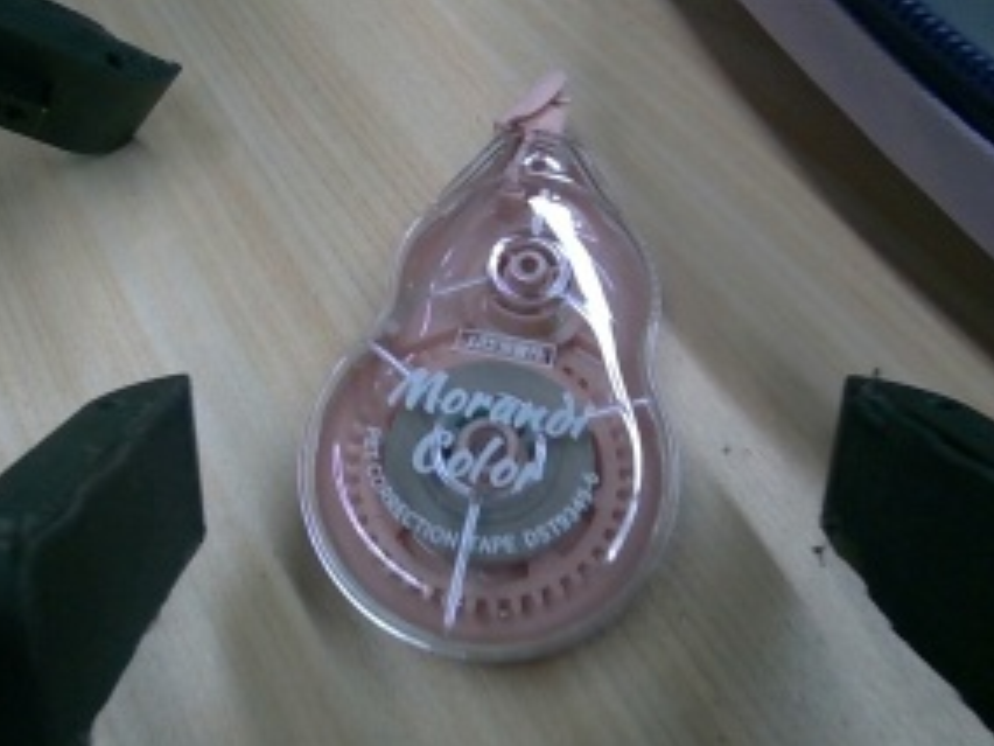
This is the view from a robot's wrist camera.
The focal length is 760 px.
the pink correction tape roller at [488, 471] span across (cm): 5
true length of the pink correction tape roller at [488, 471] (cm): 7
